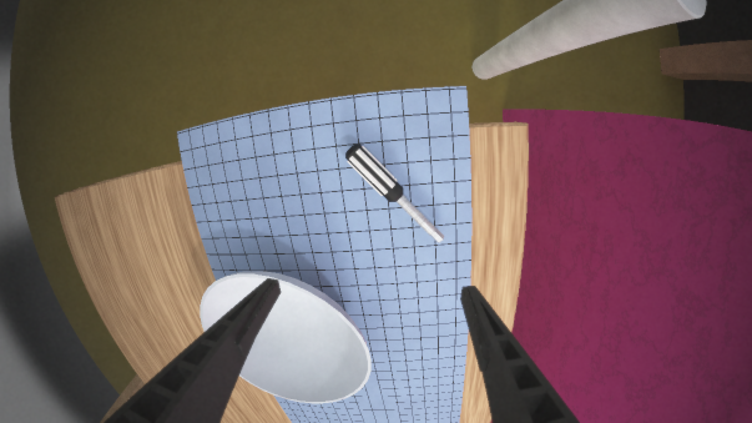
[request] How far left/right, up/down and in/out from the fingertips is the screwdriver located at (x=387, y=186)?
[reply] 0.2 cm to the right; 0.4 cm up; 11.5 cm forward.
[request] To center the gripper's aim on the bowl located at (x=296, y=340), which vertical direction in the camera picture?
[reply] Down.
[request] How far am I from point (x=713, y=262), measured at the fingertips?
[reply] 42.4 cm.
